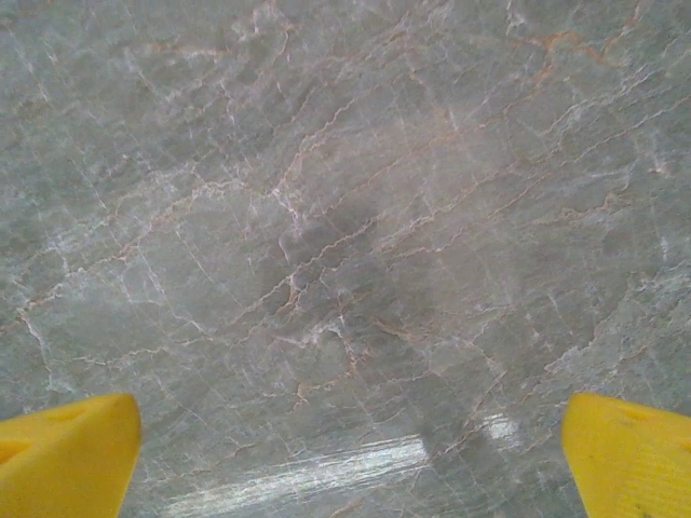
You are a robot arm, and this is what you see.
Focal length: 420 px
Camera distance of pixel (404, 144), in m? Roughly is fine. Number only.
0.21

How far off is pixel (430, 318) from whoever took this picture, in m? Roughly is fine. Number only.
0.22

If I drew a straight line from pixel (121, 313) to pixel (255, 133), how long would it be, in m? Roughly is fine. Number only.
0.11

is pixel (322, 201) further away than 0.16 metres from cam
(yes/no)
Yes

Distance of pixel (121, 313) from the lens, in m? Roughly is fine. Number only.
0.22

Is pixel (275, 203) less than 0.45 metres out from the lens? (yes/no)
Yes

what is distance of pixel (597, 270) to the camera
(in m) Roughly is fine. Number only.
0.21

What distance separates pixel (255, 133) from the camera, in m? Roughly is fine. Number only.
0.21

